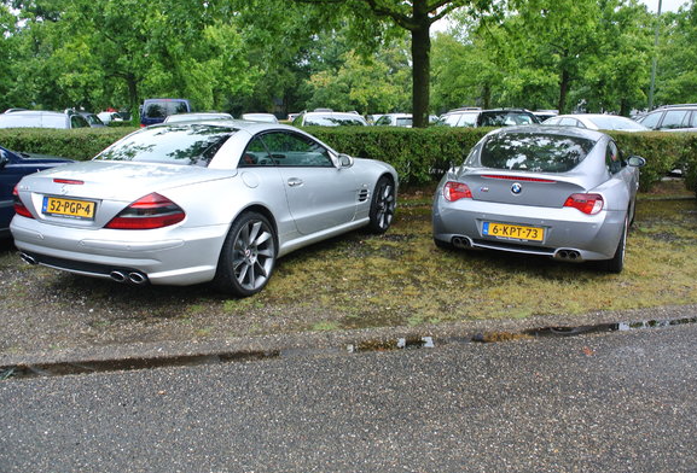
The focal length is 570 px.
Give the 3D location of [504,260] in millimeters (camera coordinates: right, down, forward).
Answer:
(1693, 256, 6201)

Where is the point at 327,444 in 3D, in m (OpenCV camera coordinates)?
(-0.10, 1.05, 2.88)

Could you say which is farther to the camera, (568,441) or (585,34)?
(585,34)

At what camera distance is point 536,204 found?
5.40m

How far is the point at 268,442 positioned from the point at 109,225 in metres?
2.28

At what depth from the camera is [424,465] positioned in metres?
2.70

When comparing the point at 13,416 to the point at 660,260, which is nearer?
the point at 13,416

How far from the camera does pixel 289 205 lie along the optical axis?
18.1 feet

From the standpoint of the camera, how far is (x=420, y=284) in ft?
17.7

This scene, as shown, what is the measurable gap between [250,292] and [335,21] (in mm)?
7248

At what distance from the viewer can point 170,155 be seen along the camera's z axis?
5130mm

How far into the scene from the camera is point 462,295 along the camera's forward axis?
511cm

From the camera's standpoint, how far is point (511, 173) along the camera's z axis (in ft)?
18.2

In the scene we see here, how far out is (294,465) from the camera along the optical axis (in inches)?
107

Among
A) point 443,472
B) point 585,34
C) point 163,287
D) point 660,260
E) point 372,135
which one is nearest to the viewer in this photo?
point 443,472

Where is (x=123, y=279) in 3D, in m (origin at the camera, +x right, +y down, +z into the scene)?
(-1.68, 0.32, 4.35)

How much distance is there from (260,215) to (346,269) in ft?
3.93

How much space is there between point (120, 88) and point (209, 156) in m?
30.0

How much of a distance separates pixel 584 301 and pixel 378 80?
122ft

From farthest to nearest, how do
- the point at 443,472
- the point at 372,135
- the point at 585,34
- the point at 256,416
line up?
1. the point at 585,34
2. the point at 372,135
3. the point at 256,416
4. the point at 443,472

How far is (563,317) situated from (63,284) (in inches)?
174

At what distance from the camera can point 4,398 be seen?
3366 millimetres

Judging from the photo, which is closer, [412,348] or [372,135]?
[412,348]
